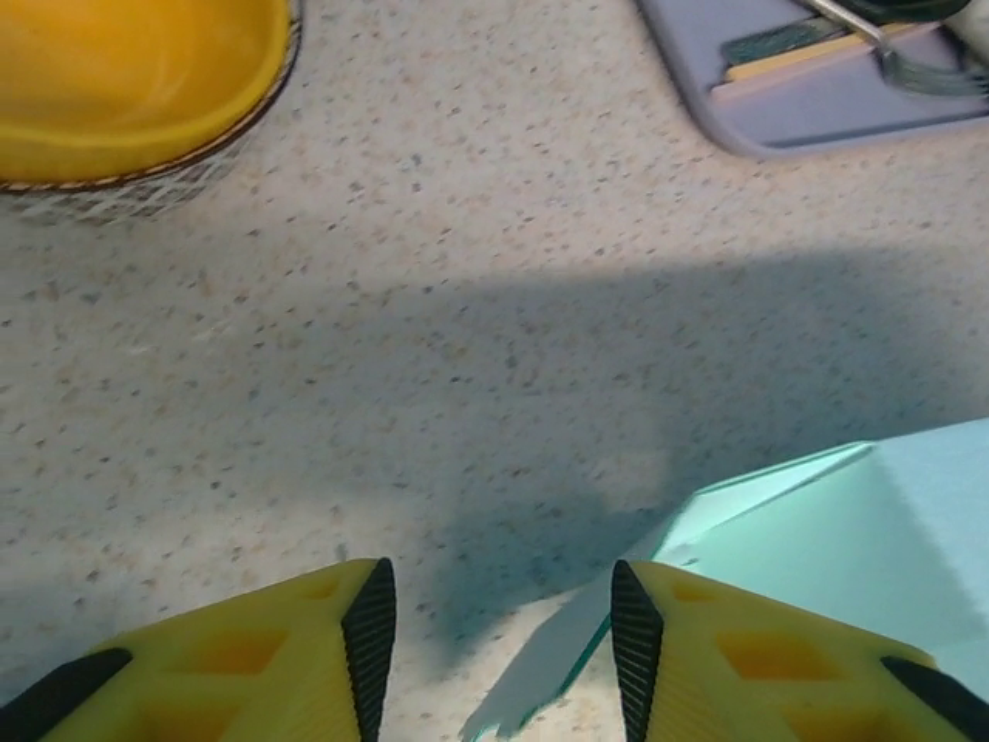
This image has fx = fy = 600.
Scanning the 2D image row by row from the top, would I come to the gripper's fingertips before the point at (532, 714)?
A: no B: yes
B
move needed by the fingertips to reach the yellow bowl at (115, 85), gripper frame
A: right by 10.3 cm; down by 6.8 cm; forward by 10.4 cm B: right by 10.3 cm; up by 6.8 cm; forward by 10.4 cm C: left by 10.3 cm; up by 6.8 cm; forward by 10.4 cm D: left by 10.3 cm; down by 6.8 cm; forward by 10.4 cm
C
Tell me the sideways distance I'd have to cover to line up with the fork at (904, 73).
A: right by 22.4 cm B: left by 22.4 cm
A
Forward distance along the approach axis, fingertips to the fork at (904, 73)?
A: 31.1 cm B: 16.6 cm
A
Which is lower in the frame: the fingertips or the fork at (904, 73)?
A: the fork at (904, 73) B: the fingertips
B
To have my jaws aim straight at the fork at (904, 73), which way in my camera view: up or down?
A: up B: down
A
